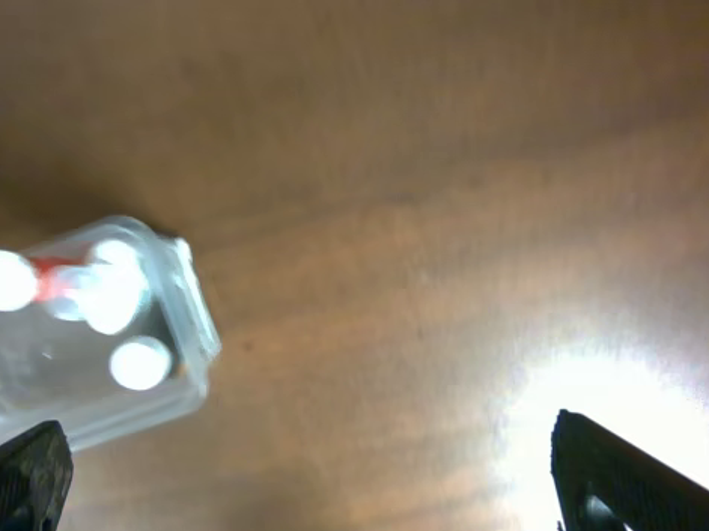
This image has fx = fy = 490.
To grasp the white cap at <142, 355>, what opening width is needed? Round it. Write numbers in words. Four centimetres.
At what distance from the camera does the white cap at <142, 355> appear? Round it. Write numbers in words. Thirty centimetres.
